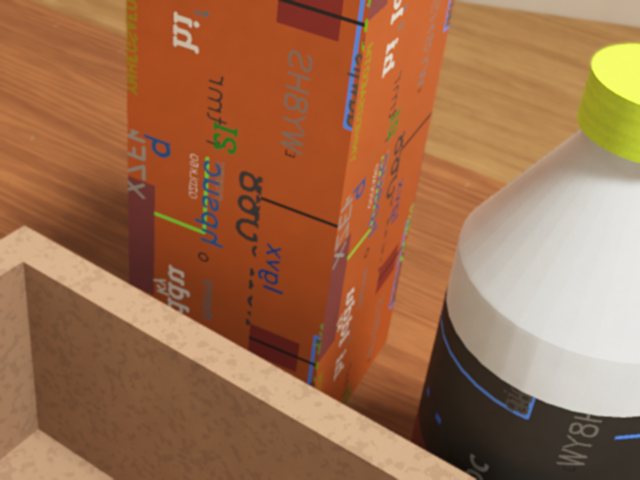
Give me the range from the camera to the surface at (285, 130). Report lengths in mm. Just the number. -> 271
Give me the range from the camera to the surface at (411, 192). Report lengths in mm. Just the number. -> 347
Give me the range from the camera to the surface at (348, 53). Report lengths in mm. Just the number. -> 250
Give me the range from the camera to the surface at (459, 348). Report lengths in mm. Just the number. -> 252
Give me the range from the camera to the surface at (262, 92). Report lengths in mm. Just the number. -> 268
